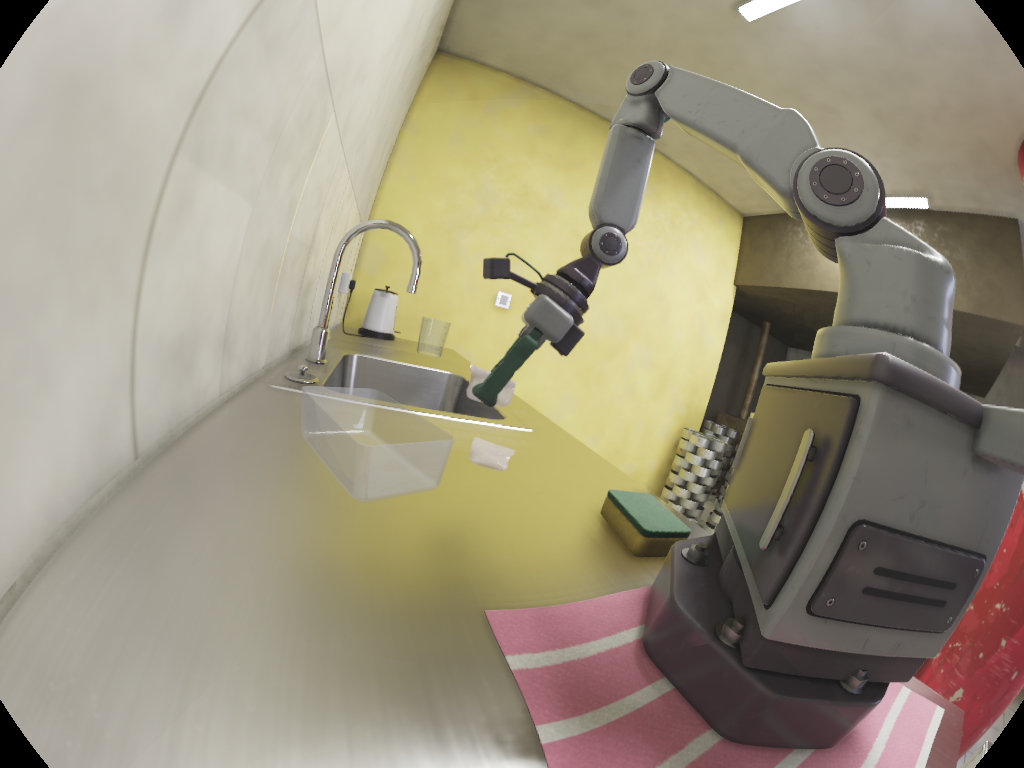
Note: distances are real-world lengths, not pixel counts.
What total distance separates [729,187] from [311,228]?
2944 millimetres

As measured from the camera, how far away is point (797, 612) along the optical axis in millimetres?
108

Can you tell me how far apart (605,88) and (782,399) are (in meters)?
2.31

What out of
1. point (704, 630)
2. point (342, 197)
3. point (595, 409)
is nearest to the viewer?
point (704, 630)

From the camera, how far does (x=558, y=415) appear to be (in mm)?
2337

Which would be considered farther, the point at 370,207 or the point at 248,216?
the point at 370,207

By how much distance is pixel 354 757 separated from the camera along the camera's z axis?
82mm

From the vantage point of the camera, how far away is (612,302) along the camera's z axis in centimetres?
228.8

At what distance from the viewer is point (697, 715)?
4.99 inches

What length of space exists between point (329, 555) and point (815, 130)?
8.384ft

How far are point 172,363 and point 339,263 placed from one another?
0.56m

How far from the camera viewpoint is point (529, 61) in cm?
152.6

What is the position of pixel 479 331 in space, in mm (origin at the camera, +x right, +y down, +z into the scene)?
(-184, -297, 2033)

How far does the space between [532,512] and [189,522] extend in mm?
319

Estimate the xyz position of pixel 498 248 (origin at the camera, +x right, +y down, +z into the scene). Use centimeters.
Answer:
(-7.7, -76.8, 195.7)

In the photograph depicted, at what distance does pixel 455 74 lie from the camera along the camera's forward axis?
5.229 feet

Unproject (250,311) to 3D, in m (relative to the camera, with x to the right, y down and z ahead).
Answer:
(-0.386, -0.107, 0.431)

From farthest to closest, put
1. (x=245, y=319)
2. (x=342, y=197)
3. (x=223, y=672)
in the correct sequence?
(x=342, y=197) > (x=245, y=319) > (x=223, y=672)

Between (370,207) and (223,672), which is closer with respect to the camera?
(223,672)

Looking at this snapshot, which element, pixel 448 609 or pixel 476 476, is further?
pixel 476 476

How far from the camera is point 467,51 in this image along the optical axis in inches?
59.15

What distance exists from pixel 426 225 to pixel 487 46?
1182 mm

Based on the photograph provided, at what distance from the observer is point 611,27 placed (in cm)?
109.6
